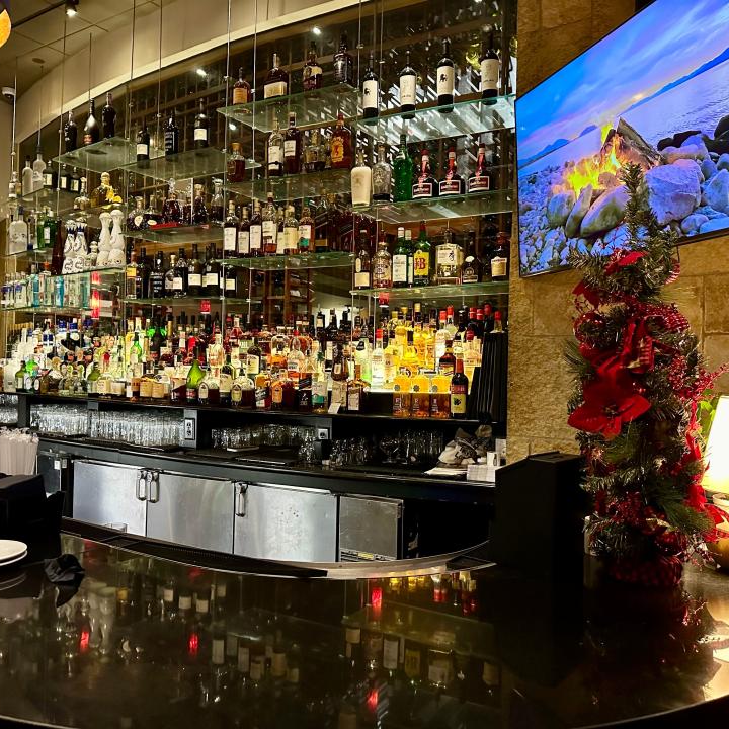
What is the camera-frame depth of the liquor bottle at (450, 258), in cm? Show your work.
Opposite edges: (446, 226), (444, 283)
Actual span parallel to the image plane: about 31.0 cm
Span in pixels = sqrt((446 - 444)^2 + (283 - 226)^2) = 57 px
Focal length: about 660 px
Distance = focal length * actual span / span in pixels = 660 * 31.0 / 57 = 358.9 cm
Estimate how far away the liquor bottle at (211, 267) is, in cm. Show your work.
Opposite edges: (212, 245), (211, 295)
Actual span parallel to the image plane: about 36.2 cm
Span in pixels = sqrt((212 - 211)^2 + (295 - 245)^2) = 50 px
Distance = focal length * actual span / span in pixels = 660 * 36.2 / 50 = 477.8 cm
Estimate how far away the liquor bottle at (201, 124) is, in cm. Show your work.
Opposite edges: (201, 100), (200, 148)
Actual span parallel to the image plane: about 33.8 cm
Span in pixels = sqrt((201 - 200)^2 + (148 - 100)^2) = 48 px
Distance = focal length * actual span / span in pixels = 660 * 33.8 / 48 = 464.7 cm
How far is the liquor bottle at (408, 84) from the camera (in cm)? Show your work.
Opposite edges: (408, 51), (407, 118)
Actual span parallel to the image plane: about 37.0 cm
Span in pixels = sqrt((408 - 407)^2 + (118 - 51)^2) = 67 px
Distance = focal length * actual span / span in pixels = 660 * 37.0 / 67 = 364.5 cm
